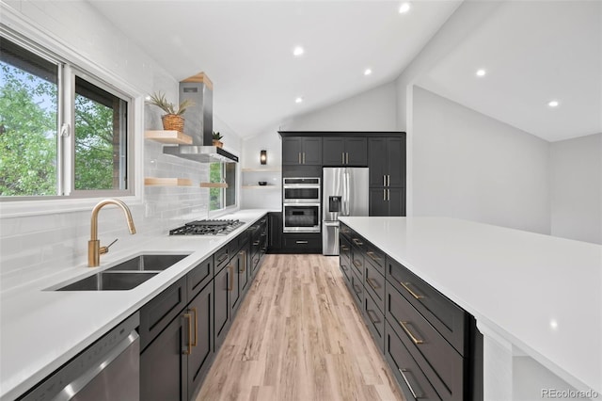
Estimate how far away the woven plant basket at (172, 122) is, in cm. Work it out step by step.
Opposite edges: (161, 122), (184, 122)
Physical size ≈ 19.0 cm
Size in pixels = 184 − 161 = 23 px
Focal length ≈ 290 px
Depth = focal length × physical size ÷ size in pixels = 290 × 19.0 ÷ 23 = 239.6 cm
